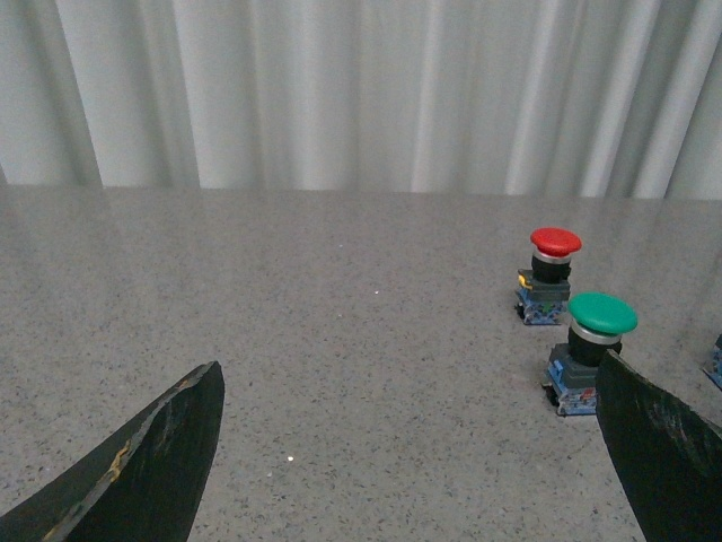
am i right that pixel (52, 508) is further from camera than pixel (406, 115)
Answer: no
am i right that the green-capped button at (600, 315) is further from camera than pixel (201, 146)
Answer: no
am i right that pixel (507, 325) is further from camera than pixel (503, 513)
Answer: yes
